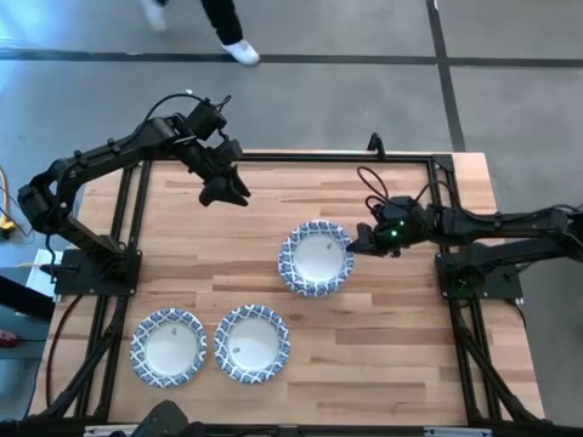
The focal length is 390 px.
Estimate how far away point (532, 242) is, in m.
0.801
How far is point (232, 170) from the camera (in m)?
0.885
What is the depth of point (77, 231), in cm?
77.8
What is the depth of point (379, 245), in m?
0.910
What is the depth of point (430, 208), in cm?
82.8
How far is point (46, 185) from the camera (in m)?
0.715
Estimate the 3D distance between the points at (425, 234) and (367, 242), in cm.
12.0
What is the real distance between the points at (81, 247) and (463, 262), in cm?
85.9
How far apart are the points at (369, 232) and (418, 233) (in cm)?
10.4
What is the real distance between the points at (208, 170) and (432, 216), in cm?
48.6
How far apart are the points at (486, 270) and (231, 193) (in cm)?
60.9
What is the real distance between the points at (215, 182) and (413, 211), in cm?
40.5
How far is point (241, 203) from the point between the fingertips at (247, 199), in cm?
2.8
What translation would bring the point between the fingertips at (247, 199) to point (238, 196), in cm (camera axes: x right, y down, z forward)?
-1.5, -0.6, -3.9
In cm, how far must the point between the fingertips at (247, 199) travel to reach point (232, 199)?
4.5
